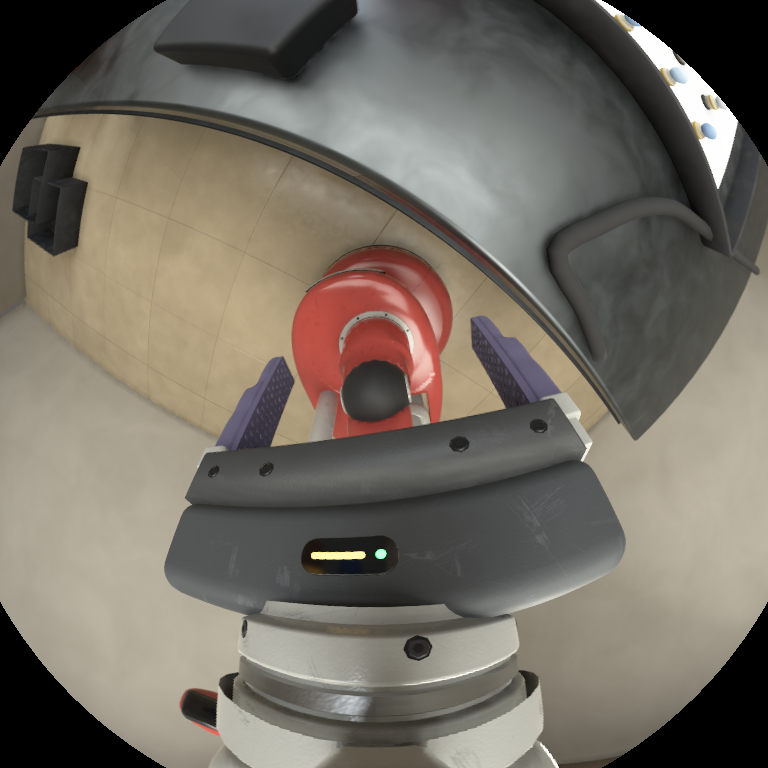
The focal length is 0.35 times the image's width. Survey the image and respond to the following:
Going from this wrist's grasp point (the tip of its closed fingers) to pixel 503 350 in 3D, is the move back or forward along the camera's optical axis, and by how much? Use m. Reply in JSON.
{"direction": "back", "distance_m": 0.044}

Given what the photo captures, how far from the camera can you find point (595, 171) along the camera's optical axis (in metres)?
0.124

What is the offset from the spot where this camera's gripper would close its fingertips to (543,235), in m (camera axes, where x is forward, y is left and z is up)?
(0.016, -0.135, 0.102)

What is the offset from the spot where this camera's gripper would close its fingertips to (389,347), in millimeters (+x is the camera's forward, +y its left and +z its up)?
(324, -14, 46)

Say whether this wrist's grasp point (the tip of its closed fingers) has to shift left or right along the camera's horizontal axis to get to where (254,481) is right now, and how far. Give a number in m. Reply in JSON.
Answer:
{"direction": "left", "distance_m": 0.030}

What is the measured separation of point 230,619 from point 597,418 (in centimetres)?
232.1

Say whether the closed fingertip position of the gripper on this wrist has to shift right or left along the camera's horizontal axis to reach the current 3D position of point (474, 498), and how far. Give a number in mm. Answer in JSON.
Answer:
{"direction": "right", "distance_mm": 22}

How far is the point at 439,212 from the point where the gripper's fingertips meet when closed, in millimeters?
115

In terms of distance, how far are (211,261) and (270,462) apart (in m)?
1.068

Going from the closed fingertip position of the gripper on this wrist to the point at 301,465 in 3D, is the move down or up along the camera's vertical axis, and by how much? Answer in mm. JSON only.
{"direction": "down", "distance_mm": 40}

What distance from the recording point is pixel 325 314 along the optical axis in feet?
1.785

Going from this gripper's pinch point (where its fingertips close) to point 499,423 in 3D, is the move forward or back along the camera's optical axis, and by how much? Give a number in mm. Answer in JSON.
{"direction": "back", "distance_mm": 90}

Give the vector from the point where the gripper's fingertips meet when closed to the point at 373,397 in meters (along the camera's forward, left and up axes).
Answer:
(0.241, 0.011, -0.039)

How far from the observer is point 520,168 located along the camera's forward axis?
0.136 metres

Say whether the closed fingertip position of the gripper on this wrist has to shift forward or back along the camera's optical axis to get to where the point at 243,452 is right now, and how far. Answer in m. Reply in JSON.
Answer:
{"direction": "back", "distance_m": 0.080}

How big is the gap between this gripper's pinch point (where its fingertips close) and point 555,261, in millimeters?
161

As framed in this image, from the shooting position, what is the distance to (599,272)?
0.180 meters

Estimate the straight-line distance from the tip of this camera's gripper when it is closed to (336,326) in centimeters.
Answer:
43.3

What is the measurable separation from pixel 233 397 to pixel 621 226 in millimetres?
1425

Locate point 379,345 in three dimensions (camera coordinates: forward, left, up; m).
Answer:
(0.479, 0.008, 0.070)
